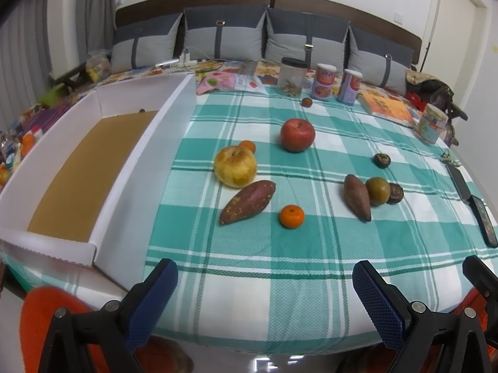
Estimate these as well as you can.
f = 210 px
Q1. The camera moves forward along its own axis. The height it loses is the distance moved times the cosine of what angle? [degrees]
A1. 44

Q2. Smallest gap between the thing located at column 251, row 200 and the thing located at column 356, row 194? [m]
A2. 0.119

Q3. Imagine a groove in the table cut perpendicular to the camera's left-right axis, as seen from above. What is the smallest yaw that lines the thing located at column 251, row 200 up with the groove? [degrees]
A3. 55

